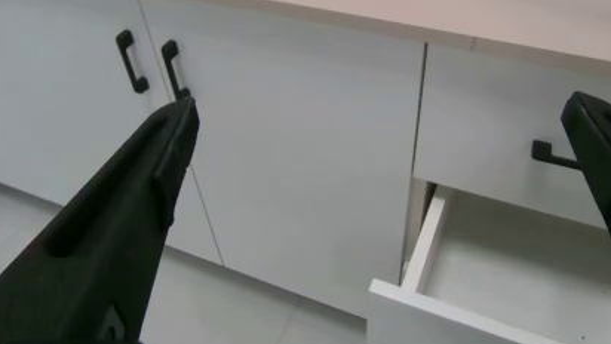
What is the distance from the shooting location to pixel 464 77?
0.49 m

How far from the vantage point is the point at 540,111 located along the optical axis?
0.48 m

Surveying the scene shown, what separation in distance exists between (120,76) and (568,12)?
605mm

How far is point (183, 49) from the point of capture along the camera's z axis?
639 mm

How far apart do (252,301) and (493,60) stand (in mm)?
759

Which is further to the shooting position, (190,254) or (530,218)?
(190,254)

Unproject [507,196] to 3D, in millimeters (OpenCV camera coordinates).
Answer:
(248, 30, 576)

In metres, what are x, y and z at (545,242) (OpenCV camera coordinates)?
(0.374, 0.111, 0.732)

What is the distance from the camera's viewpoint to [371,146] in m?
0.61

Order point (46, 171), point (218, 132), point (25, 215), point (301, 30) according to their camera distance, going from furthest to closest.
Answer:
point (25, 215), point (46, 171), point (218, 132), point (301, 30)

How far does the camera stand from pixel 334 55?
0.54 meters

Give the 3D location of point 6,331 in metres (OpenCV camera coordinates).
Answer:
(-0.041, 0.022, 0.071)

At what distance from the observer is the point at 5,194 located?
4.261 feet

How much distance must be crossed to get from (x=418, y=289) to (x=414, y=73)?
0.26 metres

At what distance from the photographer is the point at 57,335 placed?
0.07 meters

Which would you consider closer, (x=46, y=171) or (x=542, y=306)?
(x=542, y=306)

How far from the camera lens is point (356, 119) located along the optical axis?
594mm

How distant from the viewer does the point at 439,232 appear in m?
0.65

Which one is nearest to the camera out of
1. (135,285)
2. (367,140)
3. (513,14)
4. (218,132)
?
(135,285)

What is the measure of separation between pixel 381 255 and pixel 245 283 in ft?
1.35

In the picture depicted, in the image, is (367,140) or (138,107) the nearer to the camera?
(367,140)

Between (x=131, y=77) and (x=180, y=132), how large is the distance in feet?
2.05

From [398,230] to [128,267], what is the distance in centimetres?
64.0
